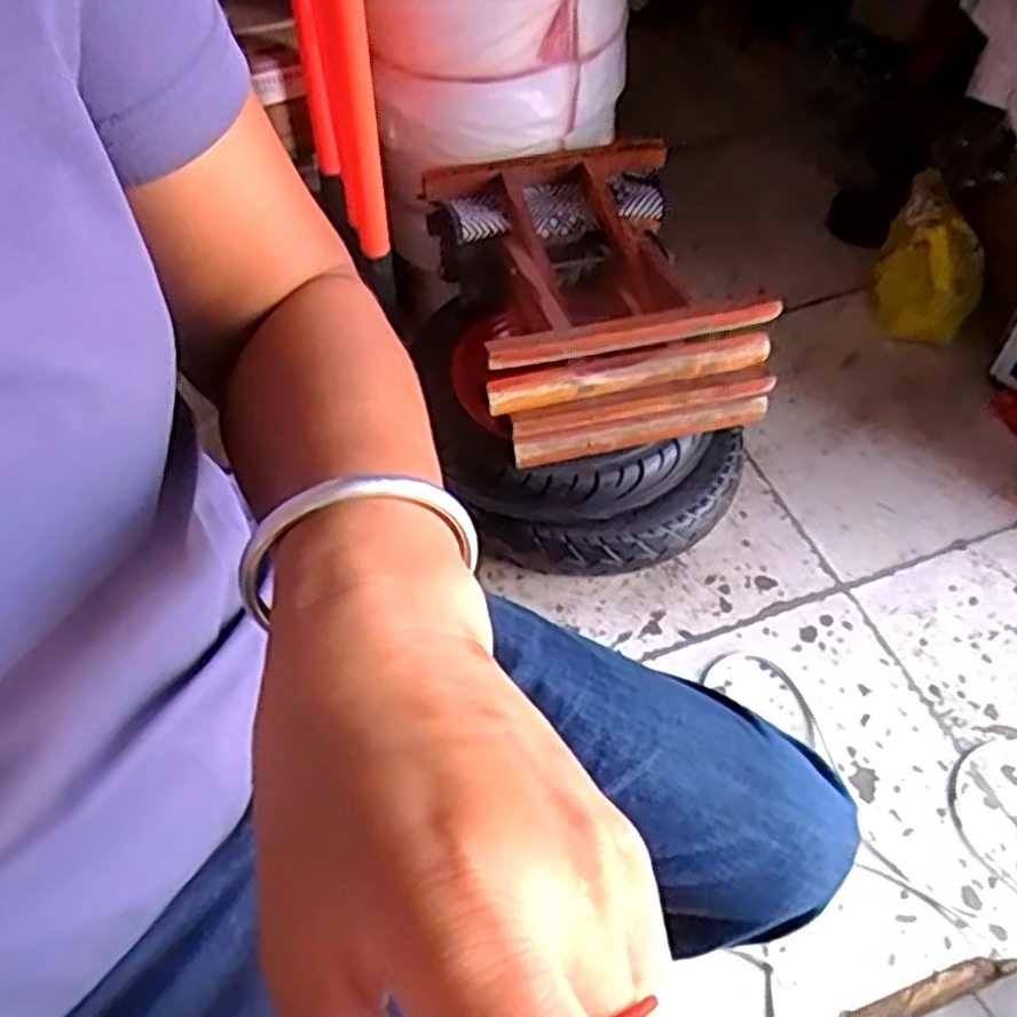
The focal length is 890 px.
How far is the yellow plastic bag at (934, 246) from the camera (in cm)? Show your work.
Endpoints: (949, 194), (888, 336)
Actual size ≈ 24.9 cm
Size in pixels = √((949 − 888)² + (336 − 194)²) = 155 px
Depth = focal length × actual size / size in pixels = 890 × 24.9 / 155 = 143.0 cm
